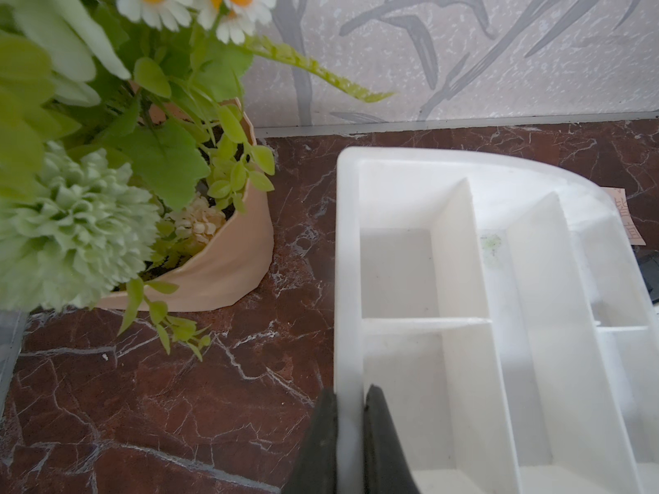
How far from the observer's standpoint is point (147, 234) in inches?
5.01

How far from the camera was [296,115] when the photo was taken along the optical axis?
18.33 inches

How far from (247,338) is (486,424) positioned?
29.4cm

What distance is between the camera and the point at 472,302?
0.430 feet

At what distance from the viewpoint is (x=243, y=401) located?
13.06 inches

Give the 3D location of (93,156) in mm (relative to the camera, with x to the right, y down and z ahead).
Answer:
(-85, -31, 108)

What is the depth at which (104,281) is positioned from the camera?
0.391 ft

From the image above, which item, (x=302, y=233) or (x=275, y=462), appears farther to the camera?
(x=302, y=233)

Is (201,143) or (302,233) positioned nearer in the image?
(201,143)

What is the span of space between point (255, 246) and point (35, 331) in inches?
12.22

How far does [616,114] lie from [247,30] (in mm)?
674

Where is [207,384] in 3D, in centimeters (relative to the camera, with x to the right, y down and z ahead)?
(-14.1, 15.1, 33.9)

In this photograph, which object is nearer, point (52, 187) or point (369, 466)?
point (369, 466)

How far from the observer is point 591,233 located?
16.0 cm

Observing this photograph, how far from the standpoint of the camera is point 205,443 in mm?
319

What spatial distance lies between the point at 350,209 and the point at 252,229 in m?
0.150

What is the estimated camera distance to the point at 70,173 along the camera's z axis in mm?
102
